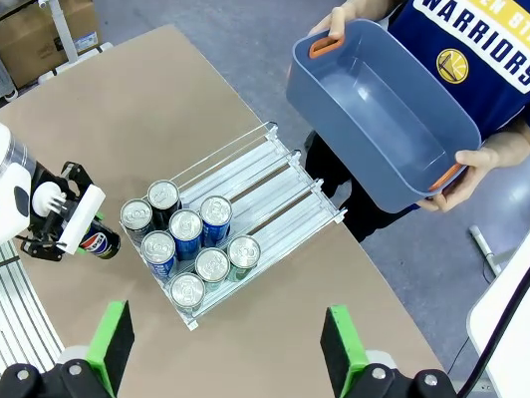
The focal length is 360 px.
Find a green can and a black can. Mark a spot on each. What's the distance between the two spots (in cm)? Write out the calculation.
Green can: pixel (243, 250), depth ≈ 53.8 cm
Black can: pixel (163, 196), depth ≈ 57.5 cm
Difference across the image ≈ 15.2 cm
Depth difference = 57.5 − 53.8 = 3.7 cm
Straight-line distance = √(difference across the image² + depth difference²) = √(15.2² + 3.7²) = 15.6 cm
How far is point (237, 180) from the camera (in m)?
0.727
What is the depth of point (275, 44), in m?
2.017
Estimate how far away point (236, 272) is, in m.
0.572
